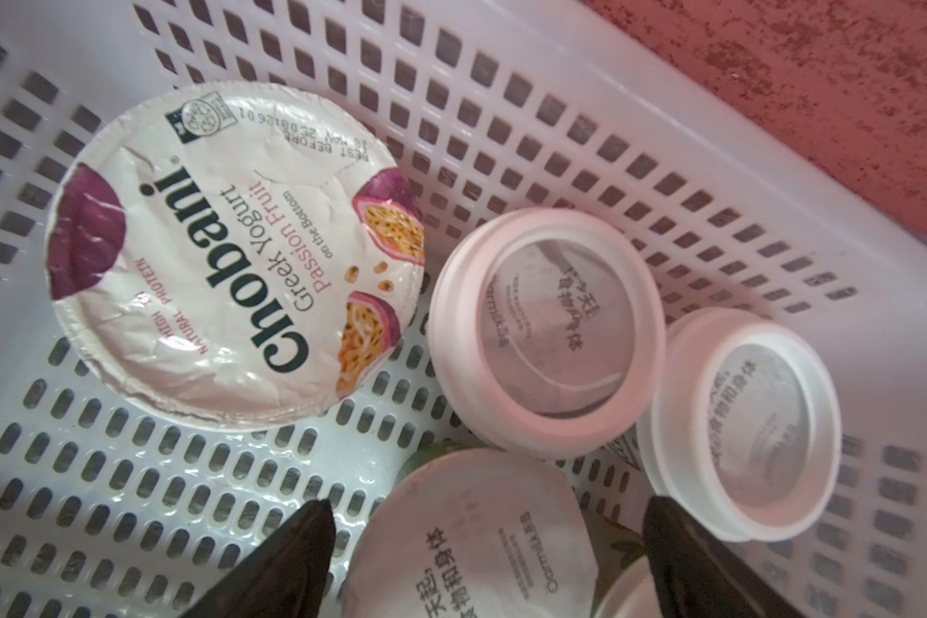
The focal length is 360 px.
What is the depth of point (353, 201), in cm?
11.4
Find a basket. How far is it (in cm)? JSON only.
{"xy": [520, 108], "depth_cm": 10.4}
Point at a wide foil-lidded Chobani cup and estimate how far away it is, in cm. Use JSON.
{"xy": [237, 256], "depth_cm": 10.5}
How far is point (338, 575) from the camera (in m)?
0.153
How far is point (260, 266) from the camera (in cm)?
10.6
